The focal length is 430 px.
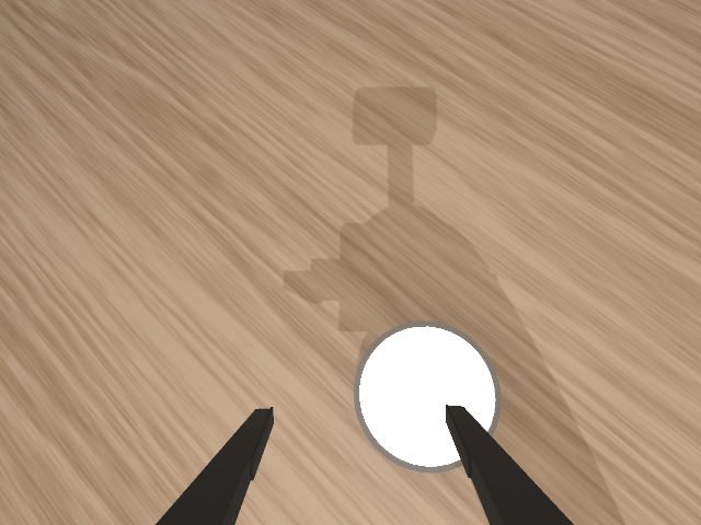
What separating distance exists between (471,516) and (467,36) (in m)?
0.351

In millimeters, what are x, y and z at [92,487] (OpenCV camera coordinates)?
(-173, 151, 290)

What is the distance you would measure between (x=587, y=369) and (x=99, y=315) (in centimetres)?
34.3

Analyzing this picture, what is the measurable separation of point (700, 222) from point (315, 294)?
265 mm

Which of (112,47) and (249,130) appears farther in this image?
(112,47)

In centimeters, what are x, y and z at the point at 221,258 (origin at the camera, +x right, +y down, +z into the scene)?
(-9.7, -0.3, 32.5)

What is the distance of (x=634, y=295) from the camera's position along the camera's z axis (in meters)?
0.283

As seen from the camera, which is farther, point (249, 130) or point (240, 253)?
point (249, 130)

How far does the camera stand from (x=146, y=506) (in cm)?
28.3

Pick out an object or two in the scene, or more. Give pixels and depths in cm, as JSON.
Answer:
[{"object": "can", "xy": [421, 391], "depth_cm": 24.9}]

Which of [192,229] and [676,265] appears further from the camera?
[192,229]

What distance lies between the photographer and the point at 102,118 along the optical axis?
14.73 inches

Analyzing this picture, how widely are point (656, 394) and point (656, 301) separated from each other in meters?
0.059

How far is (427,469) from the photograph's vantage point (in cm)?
24.0

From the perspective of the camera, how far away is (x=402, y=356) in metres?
0.256

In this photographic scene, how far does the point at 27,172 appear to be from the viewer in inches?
14.48

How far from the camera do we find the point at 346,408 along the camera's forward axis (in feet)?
0.935

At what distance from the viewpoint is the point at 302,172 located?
0.337m
